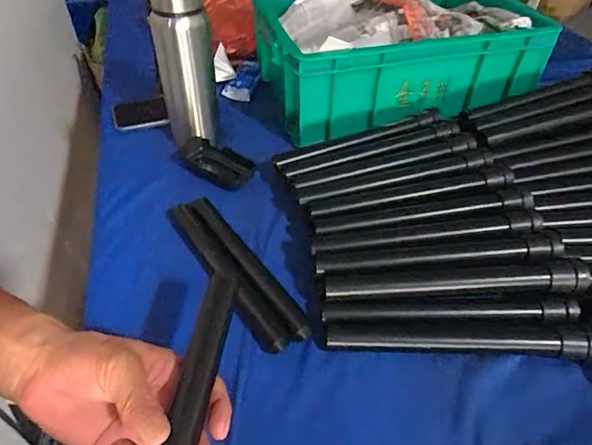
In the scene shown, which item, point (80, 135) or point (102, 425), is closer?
point (102, 425)

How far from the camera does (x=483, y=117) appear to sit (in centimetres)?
60.0

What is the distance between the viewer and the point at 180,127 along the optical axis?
2.084 feet

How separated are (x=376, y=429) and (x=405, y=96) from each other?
0.446 metres

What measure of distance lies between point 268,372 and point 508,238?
10.92 inches

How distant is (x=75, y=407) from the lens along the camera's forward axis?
0.305 metres

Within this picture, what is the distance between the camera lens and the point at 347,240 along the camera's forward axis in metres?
0.471

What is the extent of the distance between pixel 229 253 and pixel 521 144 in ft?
1.315

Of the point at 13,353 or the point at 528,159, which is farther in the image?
the point at 528,159

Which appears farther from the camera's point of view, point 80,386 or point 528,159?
point 528,159

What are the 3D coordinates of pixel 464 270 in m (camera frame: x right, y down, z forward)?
(0.163, 0.047, 0.431)

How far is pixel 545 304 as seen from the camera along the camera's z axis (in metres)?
0.426

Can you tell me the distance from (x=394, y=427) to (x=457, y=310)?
0.127 meters

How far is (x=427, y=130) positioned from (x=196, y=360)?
0.409 meters

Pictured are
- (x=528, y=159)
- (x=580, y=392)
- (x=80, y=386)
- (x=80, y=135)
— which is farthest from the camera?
(x=80, y=135)

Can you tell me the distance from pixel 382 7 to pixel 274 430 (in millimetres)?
600

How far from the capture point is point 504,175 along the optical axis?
533 mm

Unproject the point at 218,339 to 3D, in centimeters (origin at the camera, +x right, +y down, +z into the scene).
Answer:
(-7.4, 11.2, 42.6)

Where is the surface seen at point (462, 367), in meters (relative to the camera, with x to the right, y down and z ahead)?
(0.151, 0.131, 0.403)

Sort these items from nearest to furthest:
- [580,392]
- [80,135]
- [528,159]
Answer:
[580,392]
[528,159]
[80,135]

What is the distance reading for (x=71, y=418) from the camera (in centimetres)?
30.2

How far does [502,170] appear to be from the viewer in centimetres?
54.0

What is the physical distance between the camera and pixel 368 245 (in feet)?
1.526
